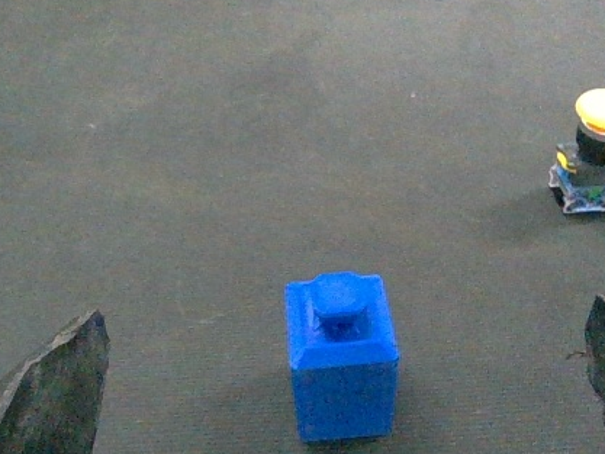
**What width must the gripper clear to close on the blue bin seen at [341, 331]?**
~1.7 in.

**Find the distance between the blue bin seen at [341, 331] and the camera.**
~9.5 in.

